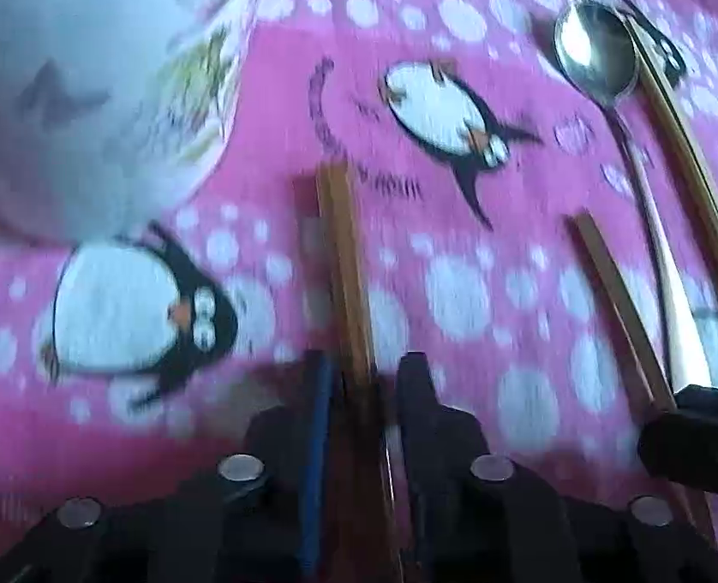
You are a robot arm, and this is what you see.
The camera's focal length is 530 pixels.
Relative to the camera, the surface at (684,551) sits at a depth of 6.1 cm.
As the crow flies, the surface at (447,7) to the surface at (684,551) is 18.6 cm.
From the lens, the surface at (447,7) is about 17.6 cm away.
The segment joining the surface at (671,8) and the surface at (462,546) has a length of 25.1 cm.
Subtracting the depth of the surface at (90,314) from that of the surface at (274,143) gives 2.6 cm.
